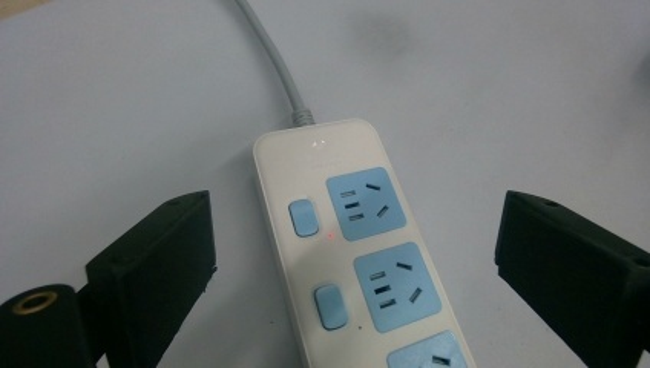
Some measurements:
Prompt: Estimate the distance from the camera to the strip @ (361,246).
Response: 15.7cm

Prompt: camera to the surface at (301,109) distance pls
Response: 19.3cm

Prompt: distance camera the surface at (344,212)
Response: 16.2cm

Prompt: So how far away from us is the surface at (49,321) in this picture?
Response: 5.3cm

Prompt: Which one is farther, camera-wise: the surface at (544,192) or the surface at (523,344)?
Response: the surface at (544,192)

Prompt: Tell me the distance from the viewpoint to the surface at (439,273).
Response: 18.8cm

